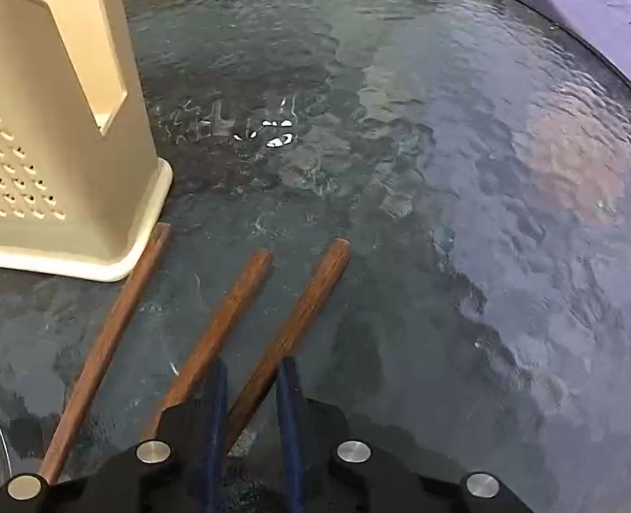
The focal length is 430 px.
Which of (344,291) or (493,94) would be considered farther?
(493,94)

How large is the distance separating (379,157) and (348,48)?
0.10 m

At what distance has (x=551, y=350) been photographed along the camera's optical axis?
0.14 metres

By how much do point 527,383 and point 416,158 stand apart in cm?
10.9

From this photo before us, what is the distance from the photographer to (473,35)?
0.885 feet

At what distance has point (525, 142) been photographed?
0.20 m

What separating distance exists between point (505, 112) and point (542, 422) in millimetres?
168

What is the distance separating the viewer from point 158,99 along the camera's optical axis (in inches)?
8.27

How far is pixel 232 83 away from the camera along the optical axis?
0.22 m

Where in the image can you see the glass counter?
(490, 175)

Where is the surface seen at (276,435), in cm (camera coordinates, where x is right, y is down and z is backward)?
(-1.1, 5.5, -12.2)

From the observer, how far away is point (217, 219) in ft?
0.54

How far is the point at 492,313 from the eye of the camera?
14.9 centimetres

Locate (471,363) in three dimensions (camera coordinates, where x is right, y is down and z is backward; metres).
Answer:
(0.055, 0.036, -0.138)

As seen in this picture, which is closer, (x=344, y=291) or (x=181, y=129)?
(x=344, y=291)

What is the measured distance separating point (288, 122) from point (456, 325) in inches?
4.80

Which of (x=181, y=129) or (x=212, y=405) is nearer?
(x=212, y=405)

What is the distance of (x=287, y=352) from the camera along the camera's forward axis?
13.6 centimetres
